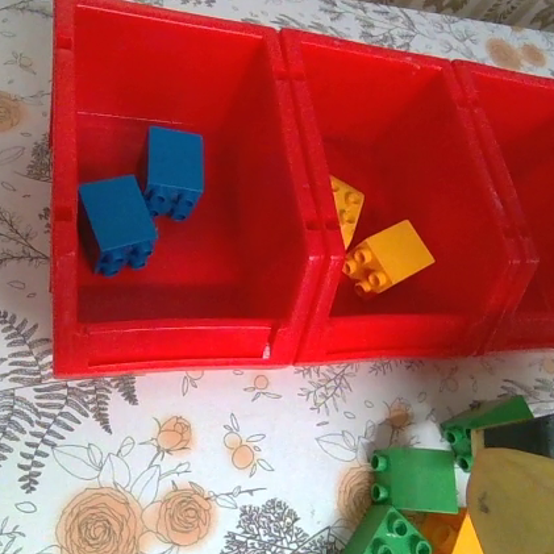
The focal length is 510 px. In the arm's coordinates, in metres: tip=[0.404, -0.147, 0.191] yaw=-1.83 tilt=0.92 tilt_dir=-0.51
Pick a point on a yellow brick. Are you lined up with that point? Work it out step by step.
Yellow brick: pixel (395, 253)
Spot straight below the gripper: (101, 509)
Offset right in the picture: about 0.161 m
Offset up in the picture: about 0.140 m
Picture right, in the arm's axes = (cos(yaw), sin(yaw)) = (cos(-1.83), sin(-1.83)) = (-0.256, -0.967)
Picture up, in the arm's axes = (-sin(yaw), cos(yaw)) = (0.967, -0.256)
Move = offset right * picture right + offset up * picture up = 0.161 * (-0.256, -0.967) + 0.140 * (0.967, -0.256) = (0.094, -0.192) m
Goal = tip + move = (0.404, -0.147) + (0.094, -0.192) = (0.498, -0.339) m
Length of the move = sqrt(0.094^2 + (-0.192)^2) = 0.214 m
Lined up (within 0.02 m)? 0.214 >= 0.02, so no
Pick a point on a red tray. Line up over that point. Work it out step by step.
Red tray: pixel (221, 295)
Spot straight below the gripper: (101, 509)
Offset right in the picture: about 0.060 m
Offset up in the picture: about 0.115 m
Picture right, in the arm's axes = (cos(yaw), sin(yaw)) = (cos(-1.83), sin(-1.83)) = (-0.256, -0.967)
Picture up, in the arm's axes = (-sin(yaw), cos(yaw)) = (0.967, -0.256)
Move = offset right * picture right + offset up * picture up = 0.060 * (-0.256, -0.967) + 0.115 * (0.967, -0.256) = (0.096, -0.087) m
Goal = tip + move = (0.404, -0.147) + (0.096, -0.087) = (0.500, -0.234) m
Length of the move = sqrt(0.096^2 + (-0.087)^2) = 0.130 m
Lined up to begin with (within 0.02 m)? 0.130 >= 0.02, so no
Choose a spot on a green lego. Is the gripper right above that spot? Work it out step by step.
Green lego: pixel (415, 477)
Spot straight below the gripper: (101, 509)
Offset right in the picture: about 0.160 m
Offset up in the picture: about 0.014 m
Picture right, in the arm's axes = (cos(yaw), sin(yaw)) = (cos(-1.83), sin(-1.83)) = (-0.256, -0.967)
Picture up, in the arm's axes = (-sin(yaw), cos(yaw)) = (0.967, -0.256)
Move = offset right * picture right + offset up * picture up = 0.160 * (-0.256, -0.967) + 0.014 * (0.967, -0.256) = (-0.027, -0.158) m
Goal = tip + move = (0.404, -0.147) + (-0.027, -0.158) = (0.377, -0.305) m
Length of the move = sqrt((-0.027)^2 + (-0.158)^2) = 0.160 m
Lined up (within 0.02 m)? 0.160 >= 0.02, so no
